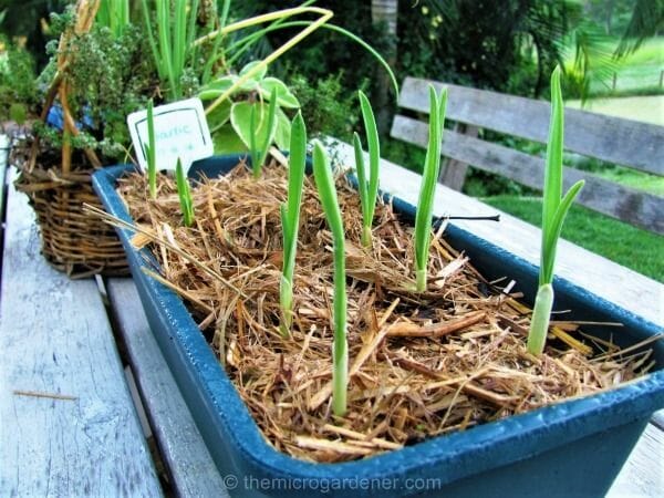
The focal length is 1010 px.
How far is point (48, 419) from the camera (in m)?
0.757
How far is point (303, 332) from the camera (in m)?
0.624
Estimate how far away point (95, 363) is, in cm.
84.5
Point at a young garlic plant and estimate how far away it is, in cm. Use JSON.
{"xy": [550, 221], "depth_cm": 57.0}
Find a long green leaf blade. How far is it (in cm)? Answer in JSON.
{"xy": [340, 276], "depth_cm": 52.1}
